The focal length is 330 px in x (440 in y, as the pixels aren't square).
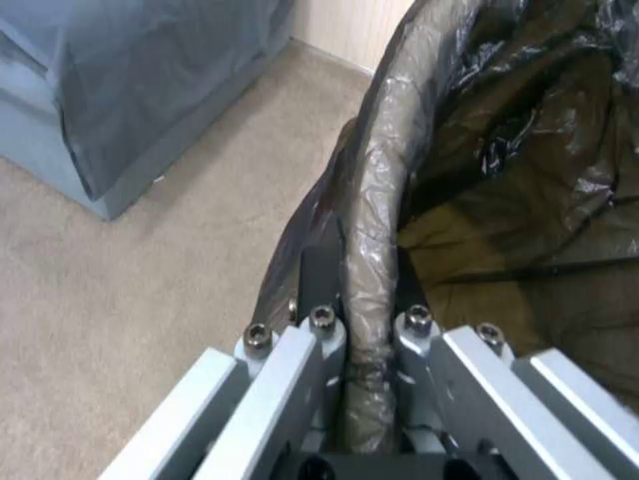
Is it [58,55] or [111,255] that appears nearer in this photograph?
[58,55]

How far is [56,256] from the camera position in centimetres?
56.1

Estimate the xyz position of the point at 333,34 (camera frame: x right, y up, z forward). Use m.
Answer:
(0.050, 0.502, 1.044)

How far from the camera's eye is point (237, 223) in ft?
2.168

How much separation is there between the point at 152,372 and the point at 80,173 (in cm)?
24.0

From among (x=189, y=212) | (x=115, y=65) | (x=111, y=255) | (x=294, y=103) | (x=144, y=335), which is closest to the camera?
(x=115, y=65)

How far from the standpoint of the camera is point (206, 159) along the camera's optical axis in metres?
0.742

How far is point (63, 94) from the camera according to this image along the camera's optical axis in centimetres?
40.7

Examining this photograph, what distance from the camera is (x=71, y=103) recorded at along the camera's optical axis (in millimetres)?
418

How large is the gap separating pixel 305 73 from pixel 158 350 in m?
0.750

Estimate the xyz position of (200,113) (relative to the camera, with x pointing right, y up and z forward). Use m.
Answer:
(-0.259, 0.211, 0.707)

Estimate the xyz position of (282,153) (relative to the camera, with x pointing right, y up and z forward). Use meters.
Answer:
(-0.088, 0.161, 0.792)

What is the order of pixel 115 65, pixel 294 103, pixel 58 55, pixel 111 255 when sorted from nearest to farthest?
pixel 58 55 < pixel 115 65 < pixel 111 255 < pixel 294 103

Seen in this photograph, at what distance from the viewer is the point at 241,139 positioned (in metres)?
0.797

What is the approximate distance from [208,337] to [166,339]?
0.066m

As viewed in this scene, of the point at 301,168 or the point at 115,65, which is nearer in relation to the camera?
the point at 115,65

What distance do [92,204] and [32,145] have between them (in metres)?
0.121

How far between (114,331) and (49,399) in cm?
10.1

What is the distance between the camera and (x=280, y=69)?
990 mm

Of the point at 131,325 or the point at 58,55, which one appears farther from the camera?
the point at 131,325

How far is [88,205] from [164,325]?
0.244m

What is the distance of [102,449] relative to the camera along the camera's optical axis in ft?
1.407

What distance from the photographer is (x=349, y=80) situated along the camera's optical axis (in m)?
1.023
